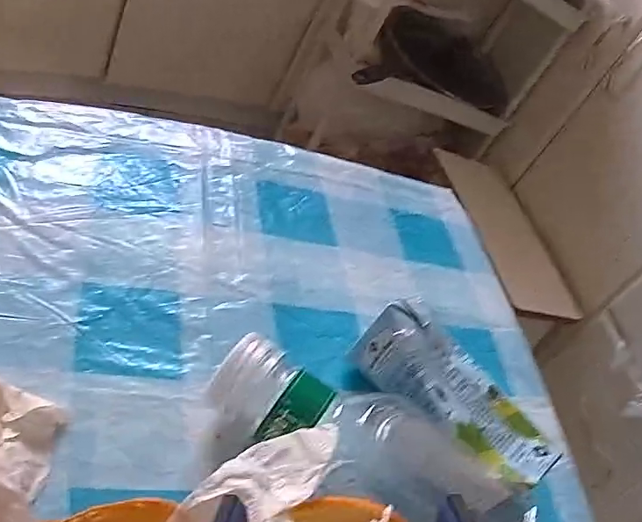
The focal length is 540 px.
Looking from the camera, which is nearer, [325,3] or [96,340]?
[96,340]

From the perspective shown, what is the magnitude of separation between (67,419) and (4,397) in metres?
0.032

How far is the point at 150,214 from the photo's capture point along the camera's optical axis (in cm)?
31.8

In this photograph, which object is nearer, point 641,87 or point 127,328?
point 127,328

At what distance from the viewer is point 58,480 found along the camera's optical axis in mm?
192

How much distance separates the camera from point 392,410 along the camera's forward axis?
0.219m

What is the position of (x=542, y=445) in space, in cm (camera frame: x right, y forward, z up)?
(12.1, 26.4, -9.6)

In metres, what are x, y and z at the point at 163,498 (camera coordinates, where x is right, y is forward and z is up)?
(-0.068, 0.207, -0.098)

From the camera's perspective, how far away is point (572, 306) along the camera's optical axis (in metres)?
0.807

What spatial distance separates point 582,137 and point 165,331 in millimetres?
843

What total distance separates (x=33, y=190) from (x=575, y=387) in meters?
0.810

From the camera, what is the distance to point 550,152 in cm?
92.7

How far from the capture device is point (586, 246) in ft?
2.722

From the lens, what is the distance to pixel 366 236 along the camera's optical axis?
1.280ft

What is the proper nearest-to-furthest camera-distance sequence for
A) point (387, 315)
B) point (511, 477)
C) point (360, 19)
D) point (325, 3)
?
point (511, 477) < point (387, 315) < point (360, 19) < point (325, 3)

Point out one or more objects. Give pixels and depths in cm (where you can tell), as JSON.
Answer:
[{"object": "clear plastic bottle", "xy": [333, 426]}, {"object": "blue-checked table", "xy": [131, 321], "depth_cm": 26.3}, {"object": "flattened drink carton", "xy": [446, 382], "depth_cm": 27.4}]

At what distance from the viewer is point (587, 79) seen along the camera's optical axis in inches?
33.70

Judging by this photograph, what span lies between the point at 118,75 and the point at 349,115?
47.5cm
